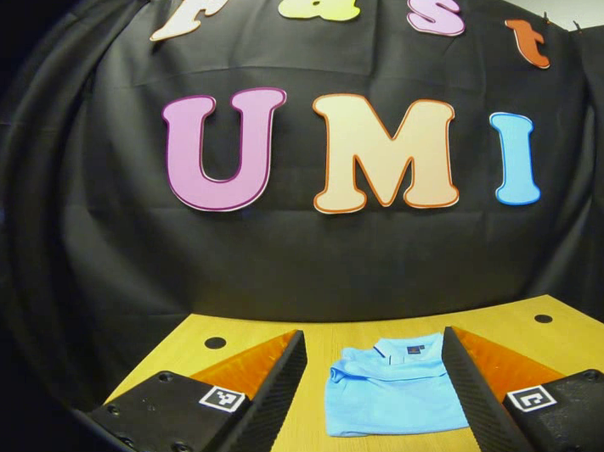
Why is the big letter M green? It isn't green; it's a peachy cream colour.
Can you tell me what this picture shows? A two-fingered gripper is over a wooden table with a light blue shirt on it, in front of a black cloth backdrop decorated with colourful letters.
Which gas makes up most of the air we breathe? Nitrogen
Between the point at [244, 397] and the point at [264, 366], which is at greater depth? the point at [264, 366]
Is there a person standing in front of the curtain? No, nobody is visible in the picture.
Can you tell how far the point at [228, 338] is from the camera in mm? 566 mm
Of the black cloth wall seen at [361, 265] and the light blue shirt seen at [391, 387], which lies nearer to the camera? the light blue shirt
